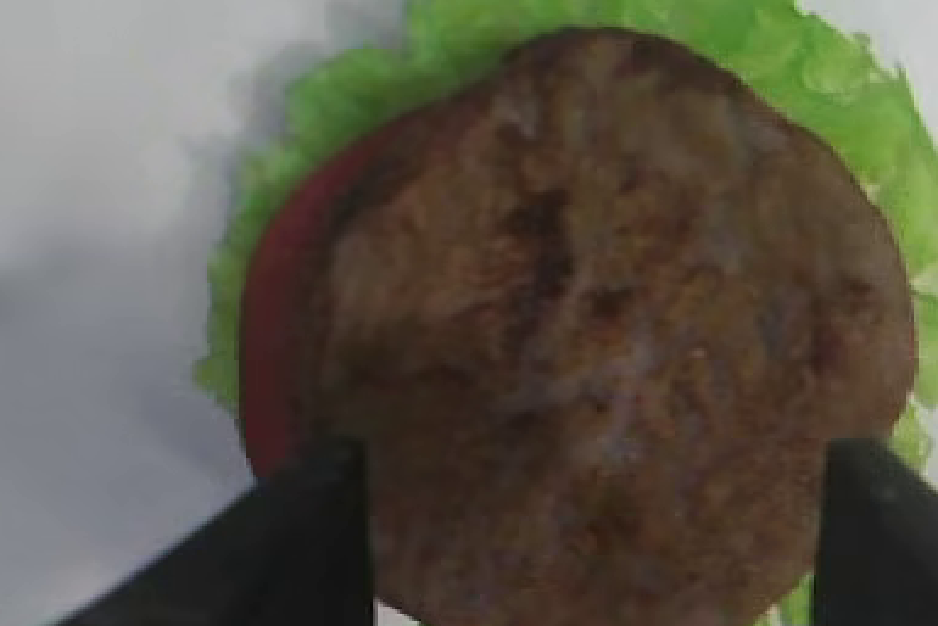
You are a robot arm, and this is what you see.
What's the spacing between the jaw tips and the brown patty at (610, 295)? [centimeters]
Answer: 5.0cm
